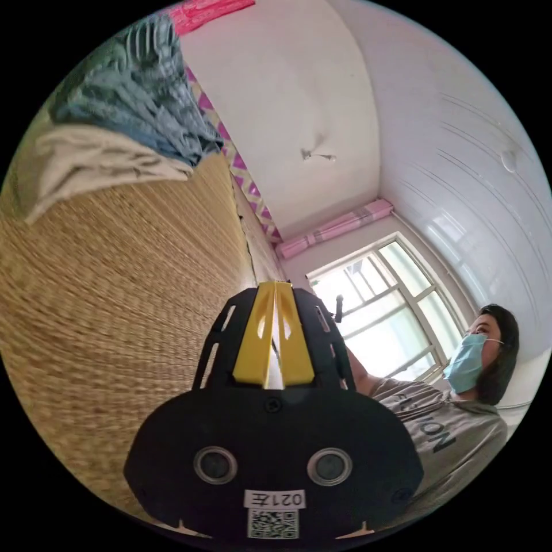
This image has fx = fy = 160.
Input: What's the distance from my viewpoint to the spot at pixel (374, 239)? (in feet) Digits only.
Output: 9.0
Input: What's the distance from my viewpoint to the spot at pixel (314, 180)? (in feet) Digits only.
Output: 7.6
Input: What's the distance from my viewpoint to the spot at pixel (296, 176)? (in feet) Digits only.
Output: 7.2
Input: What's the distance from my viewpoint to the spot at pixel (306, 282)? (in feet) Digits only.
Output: 8.9
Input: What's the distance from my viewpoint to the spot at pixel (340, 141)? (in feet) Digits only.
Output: 6.0
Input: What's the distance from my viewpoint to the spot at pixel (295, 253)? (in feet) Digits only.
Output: 9.9
